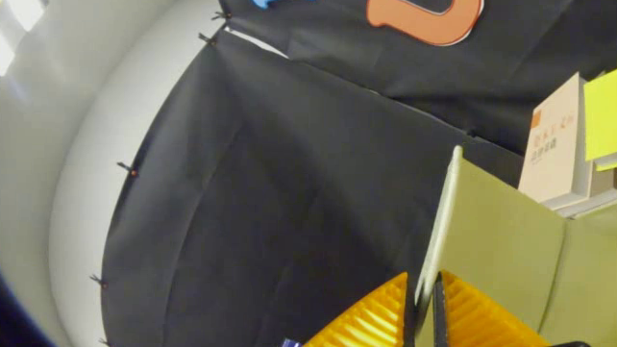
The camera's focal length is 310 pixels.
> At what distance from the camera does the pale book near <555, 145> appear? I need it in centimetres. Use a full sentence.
The estimated depth of the pale book near <555, 145> from the camera is 40 centimetres.
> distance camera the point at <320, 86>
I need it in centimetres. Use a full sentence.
From the viewpoint of this photo, the point at <320, 86> is 99 centimetres away.
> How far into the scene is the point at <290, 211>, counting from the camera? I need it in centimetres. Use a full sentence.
In this image, the depth of the point at <290, 211> is roughly 91 centimetres.
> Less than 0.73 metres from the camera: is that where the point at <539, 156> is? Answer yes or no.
yes
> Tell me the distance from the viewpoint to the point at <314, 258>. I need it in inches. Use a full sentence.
In this image, the depth of the point at <314, 258> is roughly 34 inches.
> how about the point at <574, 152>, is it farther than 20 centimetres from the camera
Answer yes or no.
yes
